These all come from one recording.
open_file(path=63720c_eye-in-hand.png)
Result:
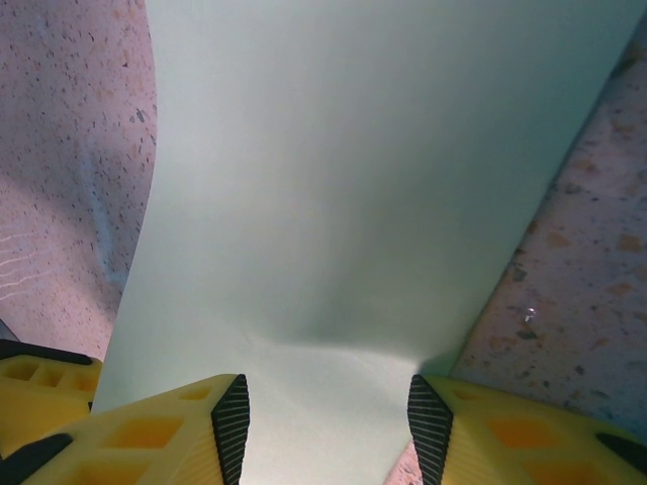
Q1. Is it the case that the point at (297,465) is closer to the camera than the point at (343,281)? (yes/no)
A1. no

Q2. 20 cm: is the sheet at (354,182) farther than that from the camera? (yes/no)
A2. no

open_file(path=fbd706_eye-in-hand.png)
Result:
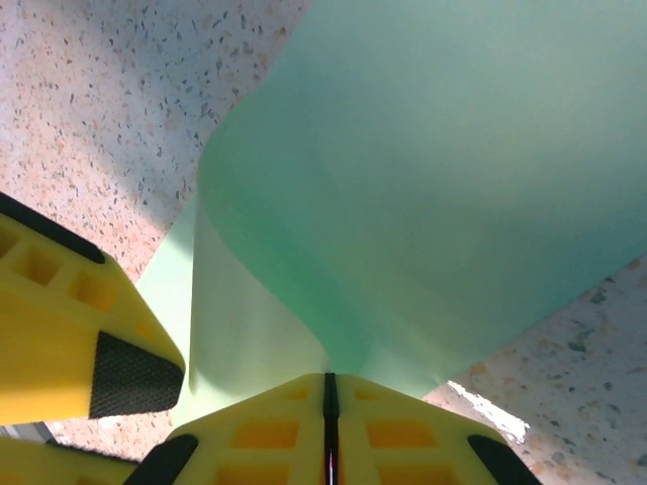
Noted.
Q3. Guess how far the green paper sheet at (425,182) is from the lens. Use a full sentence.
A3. The depth of the green paper sheet at (425,182) is 9.6 cm.

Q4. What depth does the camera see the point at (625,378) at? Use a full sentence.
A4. By my estimate, the point at (625,378) is 8.2 cm from the camera.

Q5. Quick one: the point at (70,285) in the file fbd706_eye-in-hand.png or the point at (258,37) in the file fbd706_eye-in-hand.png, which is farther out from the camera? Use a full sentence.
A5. Between the point at (258,37) in the file fbd706_eye-in-hand.png and the point at (70,285) in the file fbd706_eye-in-hand.png, the more distant from the lens is the point at (258,37) in the file fbd706_eye-in-hand.png.

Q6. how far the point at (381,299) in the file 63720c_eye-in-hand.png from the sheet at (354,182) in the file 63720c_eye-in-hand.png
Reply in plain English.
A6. Straight-line distance, the point at (381,299) in the file 63720c_eye-in-hand.png to the sheet at (354,182) in the file 63720c_eye-in-hand.png: 2.7 cm.

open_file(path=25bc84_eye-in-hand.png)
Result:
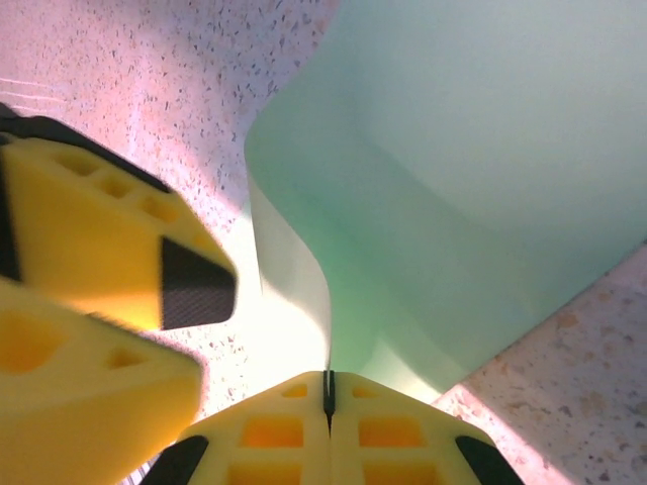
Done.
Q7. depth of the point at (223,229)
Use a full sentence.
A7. The camera depth at the point at (223,229) is 16.7 cm.

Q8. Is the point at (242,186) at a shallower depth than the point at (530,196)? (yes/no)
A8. no

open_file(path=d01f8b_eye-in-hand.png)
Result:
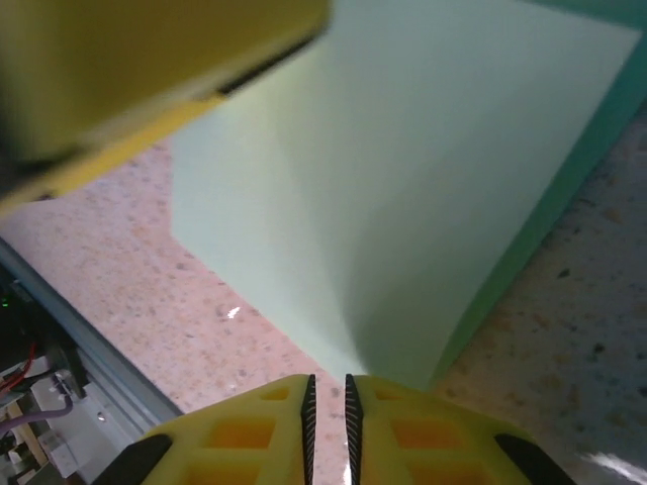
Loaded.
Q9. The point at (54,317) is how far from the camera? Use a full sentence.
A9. Measured from the camera, the point at (54,317) is 33.7 cm away.

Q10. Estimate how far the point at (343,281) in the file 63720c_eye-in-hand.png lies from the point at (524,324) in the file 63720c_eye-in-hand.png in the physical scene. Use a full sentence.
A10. The point at (343,281) in the file 63720c_eye-in-hand.png lies at a distance from the point at (524,324) in the file 63720c_eye-in-hand.png of about 4.1 cm.

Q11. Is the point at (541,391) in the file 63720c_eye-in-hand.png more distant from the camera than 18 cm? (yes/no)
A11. no

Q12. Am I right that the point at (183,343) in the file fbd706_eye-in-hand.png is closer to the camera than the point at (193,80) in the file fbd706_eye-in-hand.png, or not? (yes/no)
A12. no

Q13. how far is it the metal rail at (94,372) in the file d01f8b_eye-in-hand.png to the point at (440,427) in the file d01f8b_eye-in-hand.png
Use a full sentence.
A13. The vector from the metal rail at (94,372) in the file d01f8b_eye-in-hand.png to the point at (440,427) in the file d01f8b_eye-in-hand.png has a length of 33.3 cm.

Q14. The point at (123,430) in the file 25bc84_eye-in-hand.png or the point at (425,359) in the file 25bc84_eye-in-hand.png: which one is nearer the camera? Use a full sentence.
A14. Comparing how far the point at (123,430) in the file 25bc84_eye-in-hand.png and the point at (425,359) in the file 25bc84_eye-in-hand.png are from the camera, the nearer is the point at (123,430) in the file 25bc84_eye-in-hand.png.

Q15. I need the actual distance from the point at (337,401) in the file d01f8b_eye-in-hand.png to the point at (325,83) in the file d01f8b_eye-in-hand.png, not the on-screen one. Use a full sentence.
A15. The vector from the point at (337,401) in the file d01f8b_eye-in-hand.png to the point at (325,83) in the file d01f8b_eye-in-hand.png has a length of 8.5 cm.

